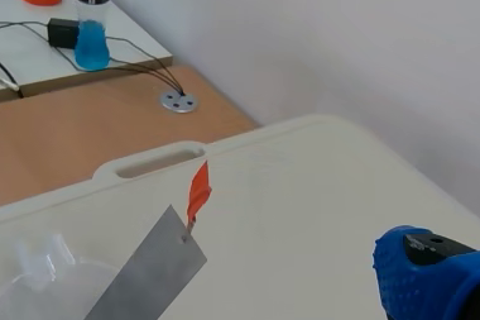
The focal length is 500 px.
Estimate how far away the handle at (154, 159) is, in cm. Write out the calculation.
Actual size ≈ 12.6 cm
Edge pixels: (94, 177), (205, 145)
Apparent size = √((205 - 94)² + (177 - 145)²) = 116 px
Depth = focal length · actual size / apparent size = 500 · 12.6 / 116 = 54.3 cm
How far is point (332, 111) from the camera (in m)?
0.816
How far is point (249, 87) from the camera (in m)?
0.953
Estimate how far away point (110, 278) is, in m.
0.313
